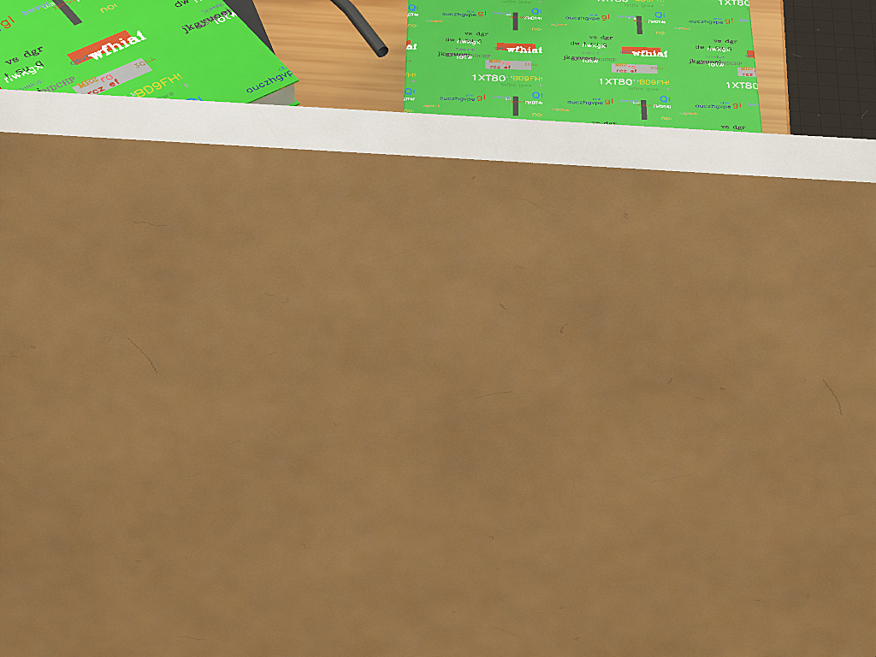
the spot at x=453, y=90 range from camera = 1.190 m
the spot at x=790, y=69 vs the spot at x=460, y=67 depth delta = 1.486 m
depth to the spot at x=689, y=76 = 1.201 m
the spot at x=32, y=456 or the spot at x=366, y=26 farther away = the spot at x=366, y=26
the spot at x=527, y=235 distance from lens = 0.776 m
Euclidean the spot at x=32, y=456–the spot at x=527, y=235 = 0.226 m
